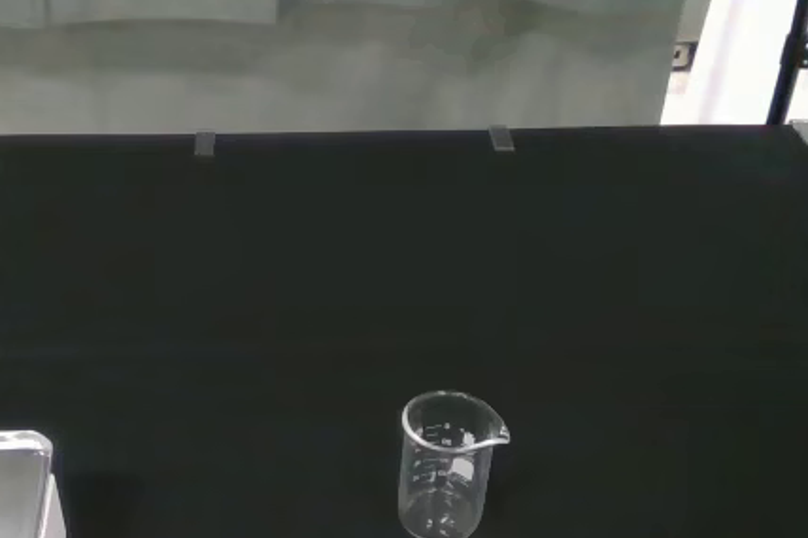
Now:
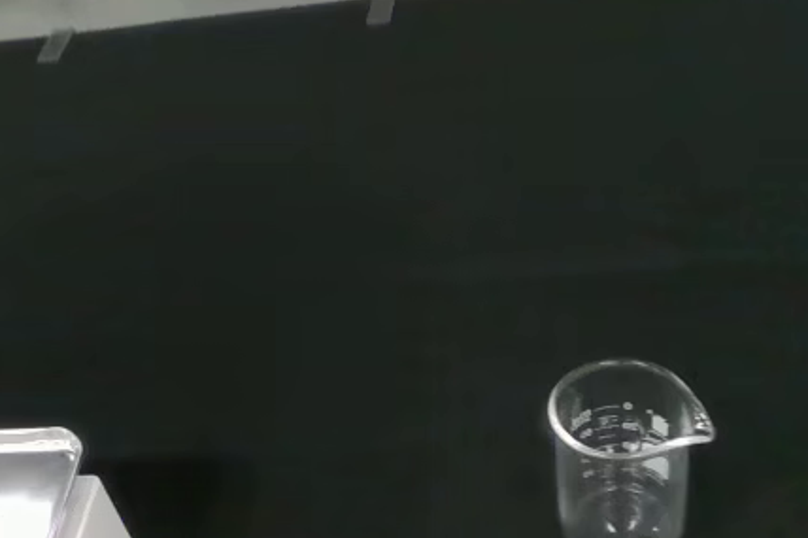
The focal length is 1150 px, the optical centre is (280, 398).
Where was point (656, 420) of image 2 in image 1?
[466, 435]
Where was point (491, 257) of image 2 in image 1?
[320, 333]
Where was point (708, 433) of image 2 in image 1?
[507, 437]
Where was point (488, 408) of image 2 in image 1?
[333, 438]
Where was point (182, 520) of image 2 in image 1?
[101, 518]
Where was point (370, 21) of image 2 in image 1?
[197, 154]
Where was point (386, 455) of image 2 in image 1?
[260, 470]
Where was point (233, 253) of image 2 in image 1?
[110, 321]
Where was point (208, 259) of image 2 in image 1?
[89, 325]
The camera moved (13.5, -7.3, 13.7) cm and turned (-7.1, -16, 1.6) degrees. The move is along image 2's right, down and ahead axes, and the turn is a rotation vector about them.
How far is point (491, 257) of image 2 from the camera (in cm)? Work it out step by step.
Same point in image 1: (320, 333)
Lens distortion: small
Corrected for the turn = (320, 333) rotated by (7.1, 16, -1.6) degrees = (653, 174)
Parallax in x = 653 - 491 = 162 px
Pixels from centre = 653 - 280 = 373 px
Depth = (focal length × move right - pixels from centre × move ahead) / parallax = (1150 × 13.5 - 373 × 13.7) / 162 = (15525 - 5110.1) / 162 = 10414.9 / 162 = 64.3 cm
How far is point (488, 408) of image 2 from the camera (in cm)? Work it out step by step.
Same point in image 1: (333, 438)
Lens distortion: small
Corrected for the turn = (333, 438) rotated by (7.1, 16, -1.6) degrees = (668, 286)
Parallax in x = 668 - 488 = 180 px
Pixels from centre = 668 - 280 = 388 px
Depth = (focal length × move right - pixels from centre × move ahead) / parallax = (1150 × 13.5 - 388 × 13.7) / 180 = (15525 - 5315.6) / 180 = 10209.4 / 180 = 56.7 cm
